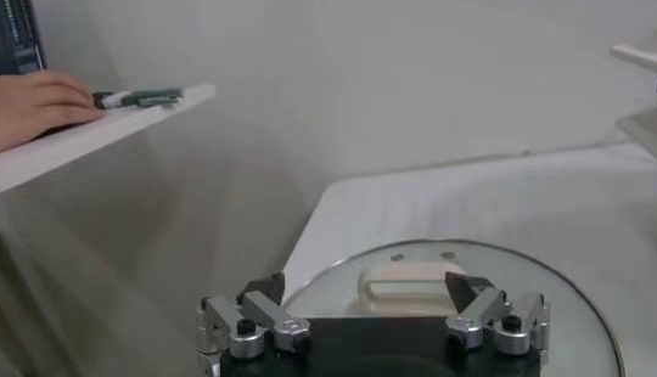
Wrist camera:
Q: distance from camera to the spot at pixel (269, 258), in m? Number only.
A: 0.809
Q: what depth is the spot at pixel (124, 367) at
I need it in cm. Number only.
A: 106.0
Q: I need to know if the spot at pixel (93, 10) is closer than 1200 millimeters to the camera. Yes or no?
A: Yes
